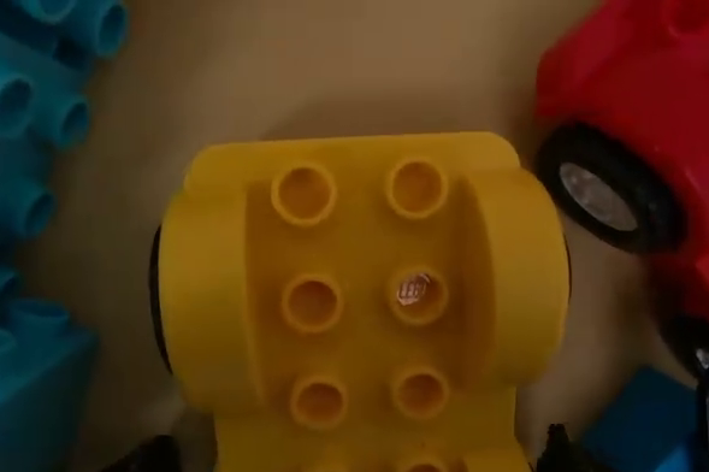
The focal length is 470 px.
**If this image is rotated 90 degrees clockwise, would the red plastic wheeled block located at (x=645, y=84) end up below or above the gripper?**
below

**Judged from the camera's view, is the sentence 'the red plastic wheeled block located at (x=645, y=84) is not on the gripper's left' true or false?**
true

